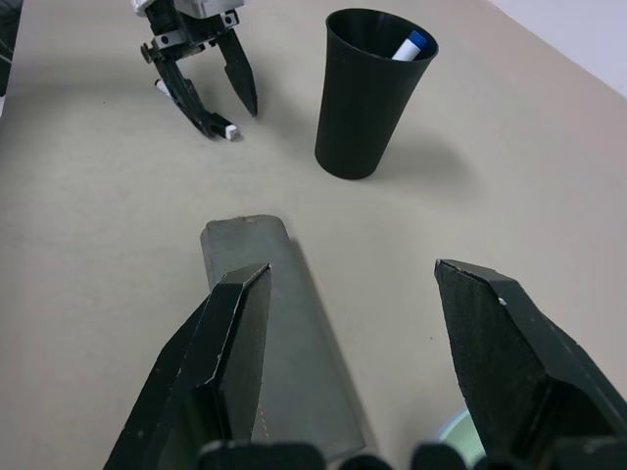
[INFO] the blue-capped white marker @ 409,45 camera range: 27.6 centimeters.
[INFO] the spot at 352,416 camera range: 19.7 centimeters.
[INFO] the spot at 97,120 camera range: 33.5 centimeters.
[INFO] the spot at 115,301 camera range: 23.4 centimeters.
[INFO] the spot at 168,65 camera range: 31.9 centimeters.
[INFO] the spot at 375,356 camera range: 22.9 centimeters.
